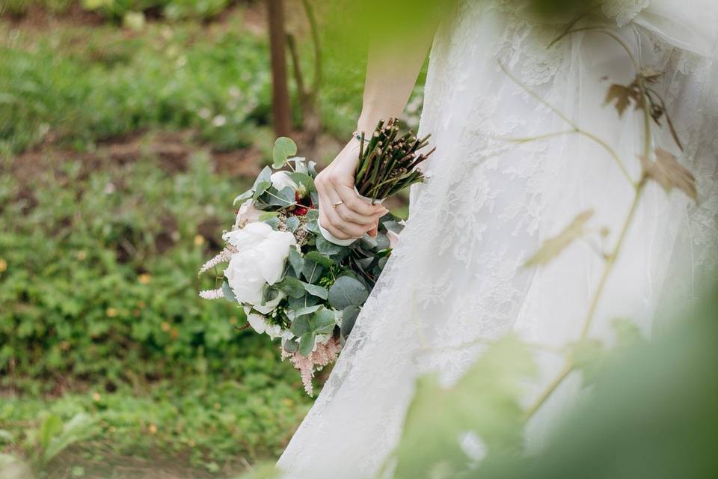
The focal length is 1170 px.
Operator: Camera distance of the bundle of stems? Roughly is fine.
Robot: 4 ft
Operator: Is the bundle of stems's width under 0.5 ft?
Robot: yes
